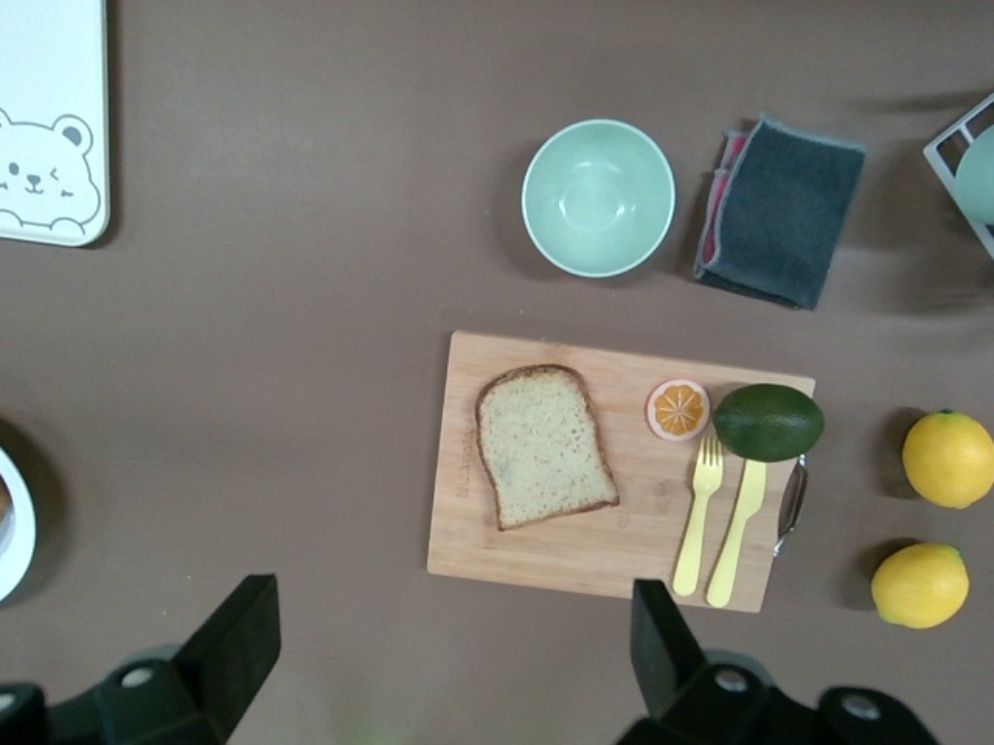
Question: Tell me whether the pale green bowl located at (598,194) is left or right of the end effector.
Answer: right

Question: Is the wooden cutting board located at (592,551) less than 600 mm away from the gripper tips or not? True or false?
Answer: true

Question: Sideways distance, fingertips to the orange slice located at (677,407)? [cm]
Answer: right by 17 cm

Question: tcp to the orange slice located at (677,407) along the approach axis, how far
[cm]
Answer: around 38 cm

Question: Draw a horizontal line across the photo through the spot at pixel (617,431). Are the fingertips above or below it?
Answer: below

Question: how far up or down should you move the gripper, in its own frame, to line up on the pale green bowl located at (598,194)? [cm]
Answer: up by 17 cm

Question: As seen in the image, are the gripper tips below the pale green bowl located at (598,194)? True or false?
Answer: true

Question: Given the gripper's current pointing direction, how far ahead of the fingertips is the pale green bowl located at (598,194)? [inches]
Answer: around 15 in

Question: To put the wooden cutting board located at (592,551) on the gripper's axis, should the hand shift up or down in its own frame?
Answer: down

